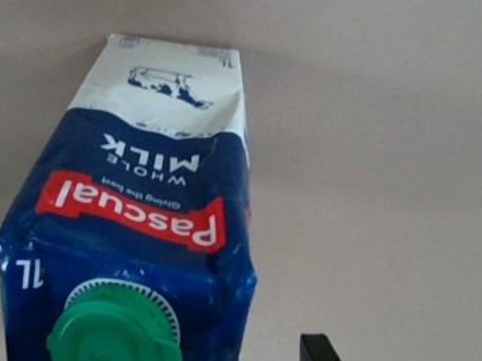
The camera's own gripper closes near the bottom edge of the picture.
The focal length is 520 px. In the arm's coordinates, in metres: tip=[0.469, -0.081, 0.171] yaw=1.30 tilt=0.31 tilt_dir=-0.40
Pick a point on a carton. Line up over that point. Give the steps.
Carton: pixel (131, 275)
Where the gripper would land: (146, 344)
Error right in the picture: about -0.002 m
Error up in the picture: about 0.040 m
Picture right, in the arm's axes = (cos(yaw), sin(yaw)) = (cos(1.30), sin(1.30)) = (0.267, 0.964)
Picture up, in the arm's axes = (-sin(yaw), cos(yaw)) = (-0.964, 0.267)
Move = error right * picture right + error up * picture up = -0.002 * (0.267, 0.964) + 0.040 * (-0.964, 0.267) = (-0.039, 0.009) m
New position = tip + move = (0.469, -0.081) + (-0.039, 0.009) = (0.430, -0.072) m
Length of the move = sqrt((-0.039)^2 + 0.009^2) = 0.040 m
Lined up already (within 0.02 m)? 0.040 >= 0.02, so no
